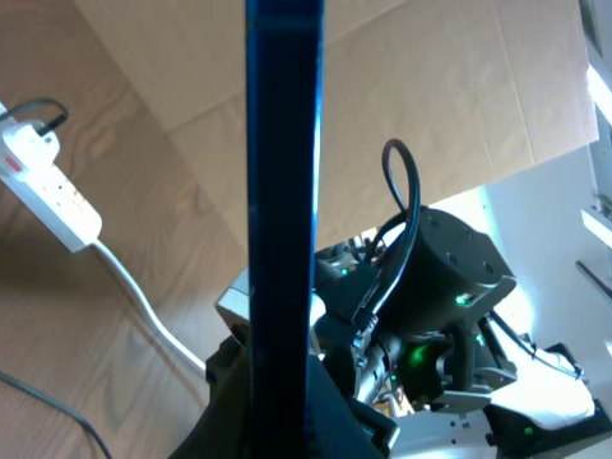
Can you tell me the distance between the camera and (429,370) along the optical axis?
279mm

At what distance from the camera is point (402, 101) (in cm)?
82.9

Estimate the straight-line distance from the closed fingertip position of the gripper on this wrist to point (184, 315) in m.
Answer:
0.607

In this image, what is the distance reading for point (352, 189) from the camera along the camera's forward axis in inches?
37.24

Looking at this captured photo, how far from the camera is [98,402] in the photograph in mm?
438

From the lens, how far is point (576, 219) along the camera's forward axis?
381.9cm

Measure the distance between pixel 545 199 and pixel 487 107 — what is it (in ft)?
11.090

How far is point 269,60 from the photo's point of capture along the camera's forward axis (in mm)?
52

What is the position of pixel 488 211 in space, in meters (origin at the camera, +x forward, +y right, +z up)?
(3.819, 1.640, 0.166)

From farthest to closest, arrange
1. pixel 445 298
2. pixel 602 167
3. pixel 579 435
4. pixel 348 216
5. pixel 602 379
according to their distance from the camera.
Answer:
pixel 602 379, pixel 602 167, pixel 348 216, pixel 579 435, pixel 445 298

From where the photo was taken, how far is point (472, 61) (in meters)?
0.785

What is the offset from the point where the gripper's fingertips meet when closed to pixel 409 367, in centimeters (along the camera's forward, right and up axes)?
(18.9, 7.6, -6.0)

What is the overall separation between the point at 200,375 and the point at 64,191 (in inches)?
13.39

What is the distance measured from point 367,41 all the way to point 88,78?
0.499 m

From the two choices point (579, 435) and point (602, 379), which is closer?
point (579, 435)

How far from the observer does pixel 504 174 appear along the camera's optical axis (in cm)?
91.6

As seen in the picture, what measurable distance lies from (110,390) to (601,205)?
4317 mm

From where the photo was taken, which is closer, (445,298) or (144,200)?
(445,298)

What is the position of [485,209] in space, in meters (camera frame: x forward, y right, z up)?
(3.818, 1.605, 0.177)

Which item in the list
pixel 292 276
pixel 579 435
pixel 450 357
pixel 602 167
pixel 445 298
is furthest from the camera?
pixel 602 167

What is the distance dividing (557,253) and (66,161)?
437.7cm

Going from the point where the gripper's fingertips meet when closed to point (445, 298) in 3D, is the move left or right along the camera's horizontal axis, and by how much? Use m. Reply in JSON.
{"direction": "right", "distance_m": 0.085}

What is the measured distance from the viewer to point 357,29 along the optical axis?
0.757 meters

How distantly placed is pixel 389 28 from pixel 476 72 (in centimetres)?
18.6

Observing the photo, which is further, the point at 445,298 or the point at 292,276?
the point at 445,298

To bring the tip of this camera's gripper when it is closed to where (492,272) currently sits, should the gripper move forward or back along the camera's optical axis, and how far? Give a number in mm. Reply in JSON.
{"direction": "forward", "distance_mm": 155}

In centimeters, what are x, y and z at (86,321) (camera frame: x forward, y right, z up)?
(46.5, -25.6, -10.8)
